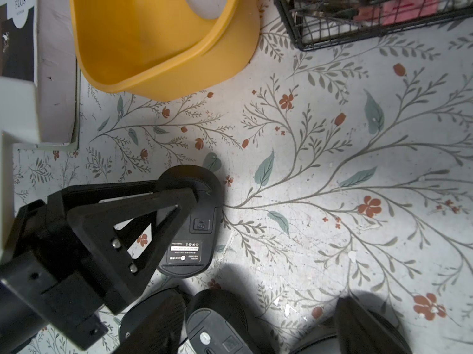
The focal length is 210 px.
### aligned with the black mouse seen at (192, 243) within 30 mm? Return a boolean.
False

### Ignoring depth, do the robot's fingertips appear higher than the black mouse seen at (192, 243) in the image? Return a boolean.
False

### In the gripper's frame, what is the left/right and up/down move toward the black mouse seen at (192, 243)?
0.063 m left / 0.042 m down

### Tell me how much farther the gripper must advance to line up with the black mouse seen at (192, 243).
0.088 m

